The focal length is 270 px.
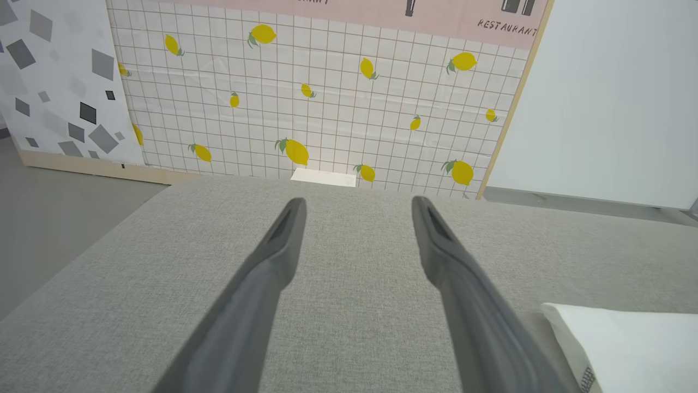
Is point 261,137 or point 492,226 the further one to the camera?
point 261,137

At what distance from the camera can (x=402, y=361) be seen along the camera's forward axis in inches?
8.01

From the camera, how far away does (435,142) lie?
0.906 m

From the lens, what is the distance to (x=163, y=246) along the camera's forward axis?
0.296m

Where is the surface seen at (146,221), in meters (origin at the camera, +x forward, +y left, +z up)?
(0.340, 0.259, -0.045)

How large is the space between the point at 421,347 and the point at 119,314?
0.836 ft

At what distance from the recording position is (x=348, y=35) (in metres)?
0.765

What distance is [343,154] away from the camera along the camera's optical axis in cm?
94.4

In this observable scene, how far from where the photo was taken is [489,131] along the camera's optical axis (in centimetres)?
87.6

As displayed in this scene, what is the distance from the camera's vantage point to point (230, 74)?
2.724 feet

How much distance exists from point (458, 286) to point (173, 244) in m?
0.322

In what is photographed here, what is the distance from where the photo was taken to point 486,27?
738 mm

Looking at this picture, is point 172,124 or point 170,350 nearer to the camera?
point 170,350

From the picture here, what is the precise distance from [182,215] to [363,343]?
0.283m

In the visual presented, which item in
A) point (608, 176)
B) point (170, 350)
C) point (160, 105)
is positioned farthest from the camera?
point (608, 176)

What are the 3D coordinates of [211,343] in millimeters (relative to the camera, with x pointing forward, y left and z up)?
(58, 30, -35)

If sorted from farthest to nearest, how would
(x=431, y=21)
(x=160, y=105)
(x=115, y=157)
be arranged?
(x=115, y=157)
(x=160, y=105)
(x=431, y=21)

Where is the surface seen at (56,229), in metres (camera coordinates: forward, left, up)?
(0.801, 0.916, -0.136)

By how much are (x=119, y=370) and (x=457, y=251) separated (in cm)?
24.7

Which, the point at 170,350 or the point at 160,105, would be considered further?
the point at 160,105

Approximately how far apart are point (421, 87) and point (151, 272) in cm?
80.7

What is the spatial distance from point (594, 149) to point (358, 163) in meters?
0.989

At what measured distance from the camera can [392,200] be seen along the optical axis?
0.425m
